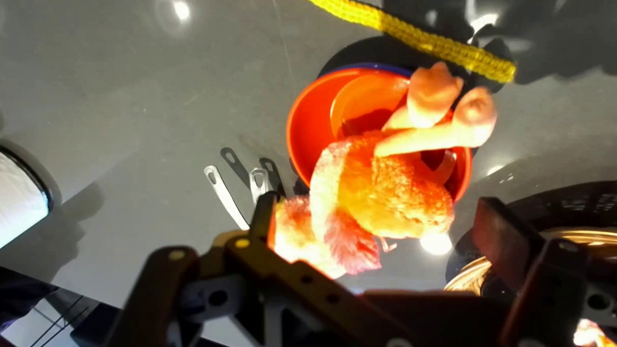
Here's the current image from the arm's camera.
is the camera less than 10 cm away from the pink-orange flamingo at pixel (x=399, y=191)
No

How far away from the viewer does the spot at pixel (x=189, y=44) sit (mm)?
Roughly 352 mm

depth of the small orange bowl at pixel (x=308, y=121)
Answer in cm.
Roughly 30.3 cm

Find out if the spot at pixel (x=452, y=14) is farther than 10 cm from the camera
Yes

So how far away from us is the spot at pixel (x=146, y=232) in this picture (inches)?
Roughly 23.2 in

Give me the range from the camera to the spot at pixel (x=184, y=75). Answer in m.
Roughly 0.375 m

